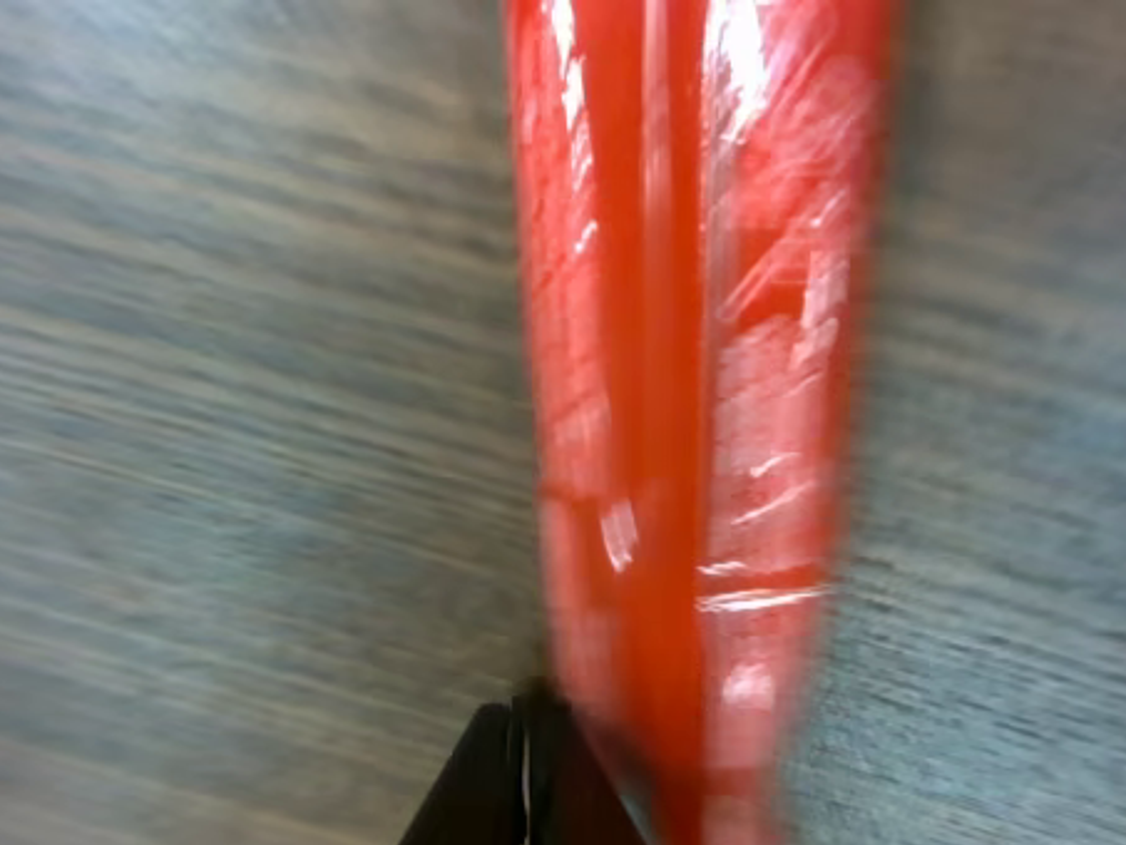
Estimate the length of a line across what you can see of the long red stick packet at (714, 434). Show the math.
Actual size ≈ 3.1 cm
Opposite edges: (538, 434), (846, 434)
Size in pixels = 846 − 538 = 308 px
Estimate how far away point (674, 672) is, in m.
0.089
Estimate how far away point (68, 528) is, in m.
0.097
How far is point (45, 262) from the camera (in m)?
0.085
